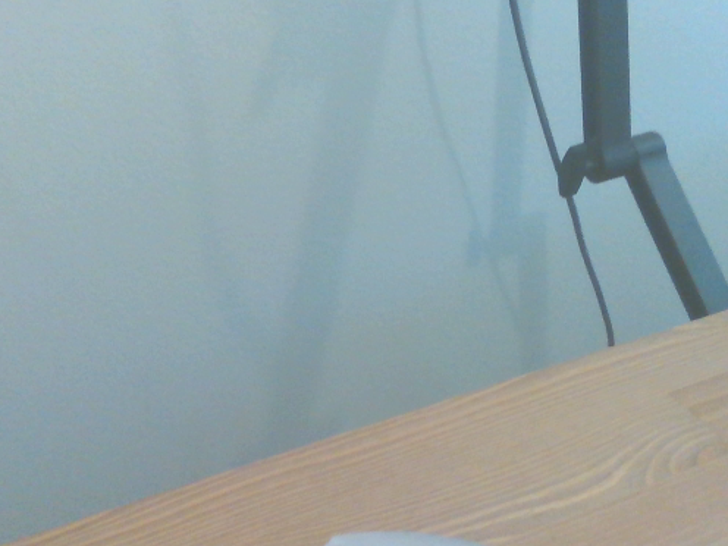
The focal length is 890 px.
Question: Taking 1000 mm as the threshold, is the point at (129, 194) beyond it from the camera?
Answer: No

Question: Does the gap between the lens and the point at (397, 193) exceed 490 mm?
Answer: Yes

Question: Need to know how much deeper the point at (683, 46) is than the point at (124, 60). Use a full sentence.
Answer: Seen from the camera, the point at (683, 46) lies further off than the point at (124, 60) by about 234 mm.

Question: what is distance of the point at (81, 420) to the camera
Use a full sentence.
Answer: Seen from the camera, the point at (81, 420) lies at a depth of 767 mm.

